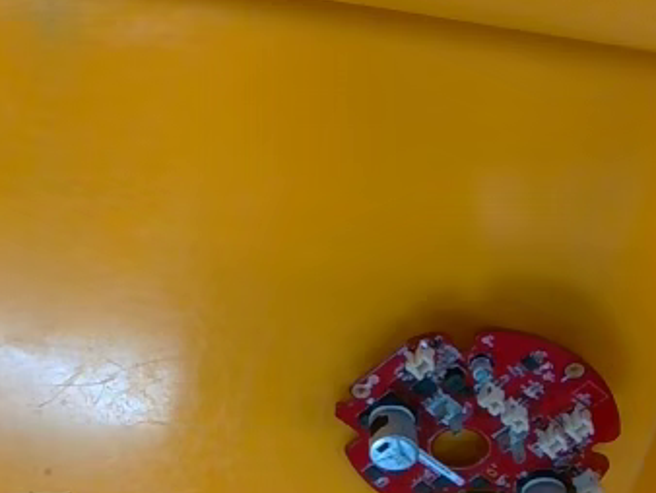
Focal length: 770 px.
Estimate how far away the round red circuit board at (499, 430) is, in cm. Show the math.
True size ~ 9.1 cm
Endpoints: (348, 395), (603, 455)
Size in the image = sqrt((603 - 348)**2 + (455 - 395)**2) = 262 px
Distance from the camera = focal length * true size / size in the image = 770 * 9.1 / 262 = 26.7 cm
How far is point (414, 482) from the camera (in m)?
0.272
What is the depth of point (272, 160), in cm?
23.6
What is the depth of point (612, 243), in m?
0.245
